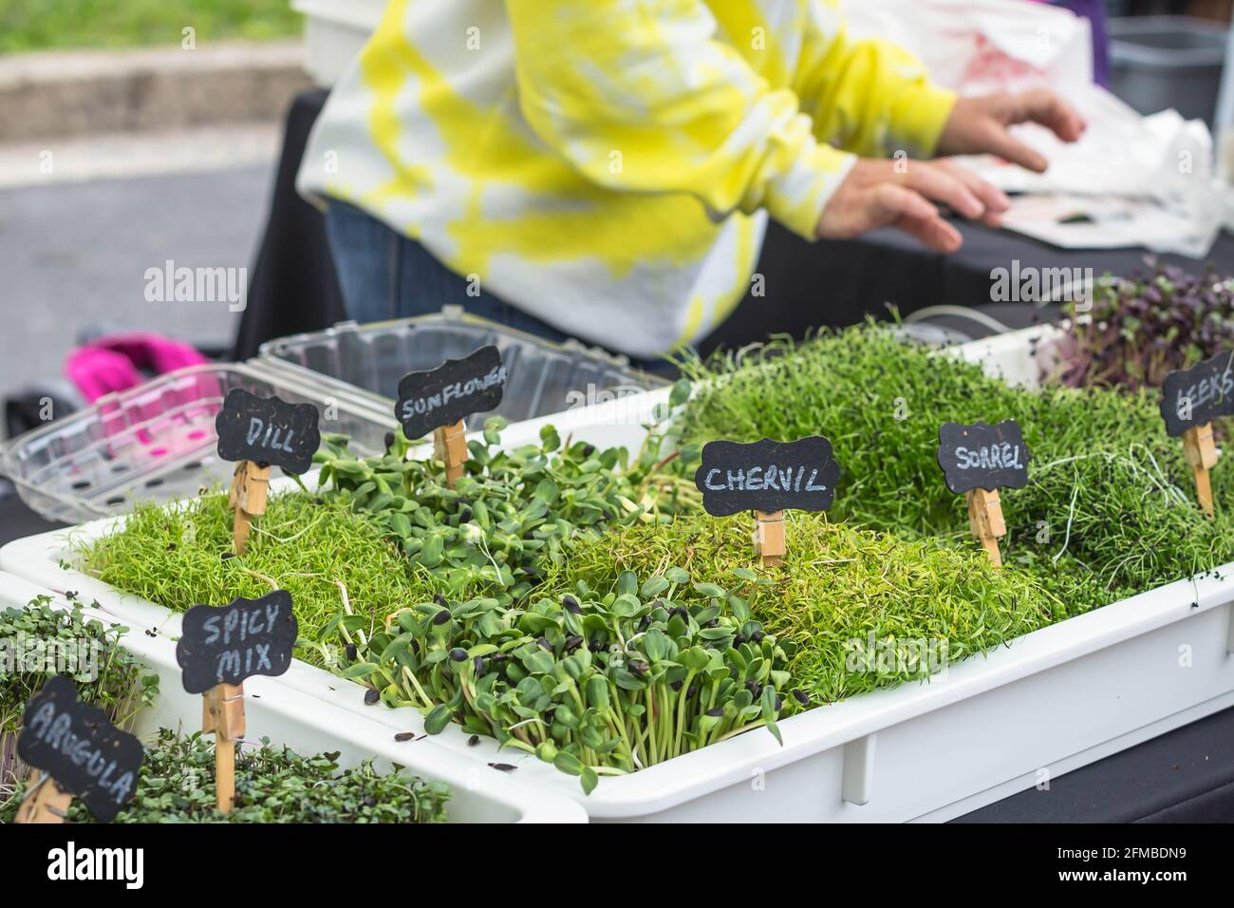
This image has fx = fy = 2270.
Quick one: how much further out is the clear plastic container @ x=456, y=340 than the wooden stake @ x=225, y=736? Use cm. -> 52.5 cm.
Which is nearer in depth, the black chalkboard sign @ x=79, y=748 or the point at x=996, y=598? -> The black chalkboard sign @ x=79, y=748.
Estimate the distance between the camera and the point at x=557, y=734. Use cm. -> 96.1 cm.
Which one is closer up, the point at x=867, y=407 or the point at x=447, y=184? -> The point at x=867, y=407.
